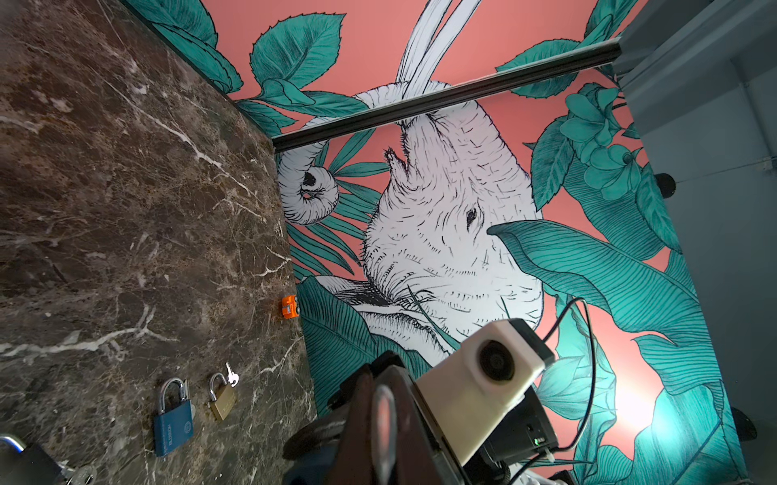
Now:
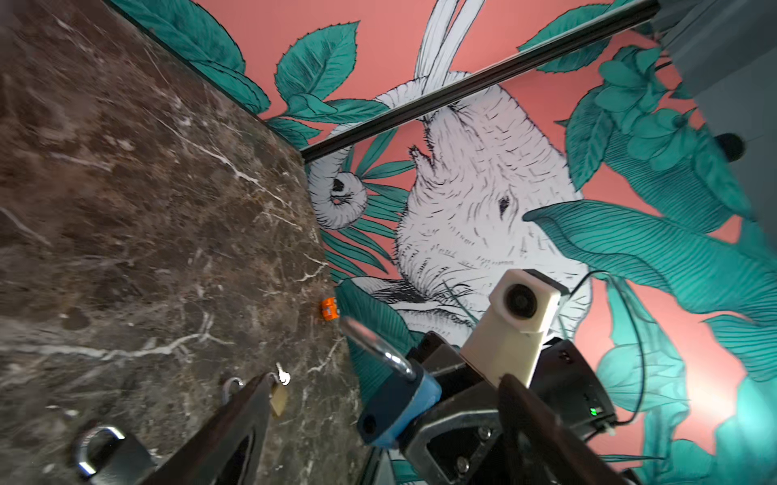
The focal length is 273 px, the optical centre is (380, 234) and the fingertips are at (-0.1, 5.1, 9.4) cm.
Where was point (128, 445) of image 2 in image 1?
[28, 459]
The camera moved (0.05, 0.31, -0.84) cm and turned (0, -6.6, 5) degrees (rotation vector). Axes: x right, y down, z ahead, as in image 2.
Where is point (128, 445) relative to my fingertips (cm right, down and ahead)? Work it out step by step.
In image 1: (28, 459)
Lens distortion: small, but non-square pixels can throw off triangulation
Depth by eye ≈ 20.9 cm
Right of the camera ≈ -19.4 cm
Down from the camera ≈ 15.3 cm
From the fingertips = (right, down, depth) - fingertips = (-19.4, 15.3, 20.9) - (-0.1, 5.1, 9.4) = (-19.3, 10.2, 11.5) cm
Would the fingertips close on that exact spot? no
